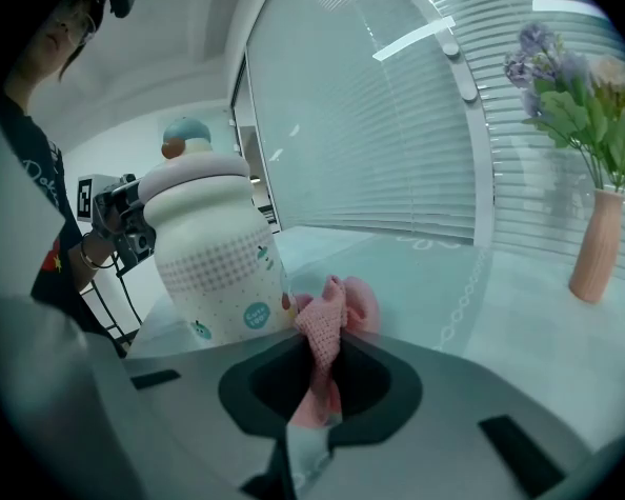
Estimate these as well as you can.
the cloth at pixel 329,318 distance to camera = 10 cm.
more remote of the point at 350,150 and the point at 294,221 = The point at 294,221.
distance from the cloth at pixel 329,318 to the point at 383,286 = 14 cm.
